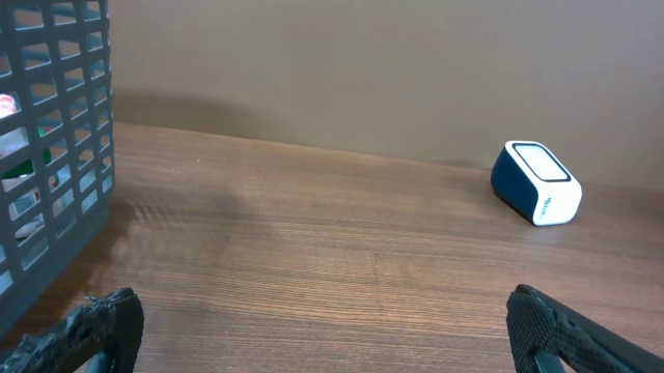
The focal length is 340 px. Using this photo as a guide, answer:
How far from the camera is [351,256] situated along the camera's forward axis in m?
0.369

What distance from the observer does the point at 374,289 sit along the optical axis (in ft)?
1.086

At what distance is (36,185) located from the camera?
0.244m

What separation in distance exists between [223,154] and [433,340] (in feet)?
1.309

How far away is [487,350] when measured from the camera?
289 millimetres

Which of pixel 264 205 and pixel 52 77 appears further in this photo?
pixel 264 205

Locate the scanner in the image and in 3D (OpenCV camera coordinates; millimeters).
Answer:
(536, 183), at (288, -5, 474)

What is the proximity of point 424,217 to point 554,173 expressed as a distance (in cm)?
20.4

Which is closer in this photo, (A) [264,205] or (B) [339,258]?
(B) [339,258]

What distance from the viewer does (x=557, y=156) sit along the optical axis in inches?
25.09

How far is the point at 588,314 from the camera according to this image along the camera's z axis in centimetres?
34.4

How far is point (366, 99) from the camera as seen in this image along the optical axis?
1.922 ft

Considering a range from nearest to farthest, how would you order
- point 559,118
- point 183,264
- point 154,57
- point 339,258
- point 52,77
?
1. point 52,77
2. point 183,264
3. point 339,258
4. point 154,57
5. point 559,118

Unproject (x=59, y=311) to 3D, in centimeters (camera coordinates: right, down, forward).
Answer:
(-21.5, 9.8, 26.2)

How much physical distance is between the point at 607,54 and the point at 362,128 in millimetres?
412

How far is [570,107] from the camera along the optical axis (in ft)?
1.923

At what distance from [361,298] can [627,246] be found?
0.419 metres

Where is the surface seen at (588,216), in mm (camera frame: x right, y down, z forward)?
(408, 46, 532)
